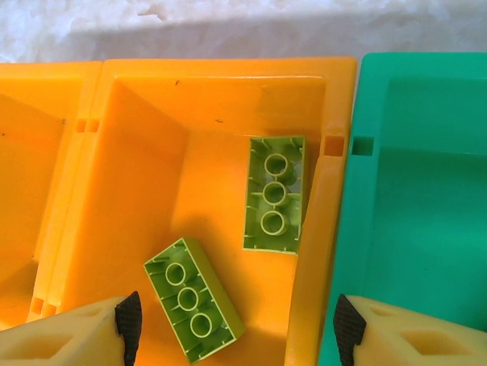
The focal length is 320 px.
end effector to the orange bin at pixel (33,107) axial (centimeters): 17.4
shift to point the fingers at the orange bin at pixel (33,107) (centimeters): left: 15.2 and up: 2.6
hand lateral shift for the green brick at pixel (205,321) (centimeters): left: 1.7
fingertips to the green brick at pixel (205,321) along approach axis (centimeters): 6.1
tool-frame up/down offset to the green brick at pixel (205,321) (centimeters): down: 7.2
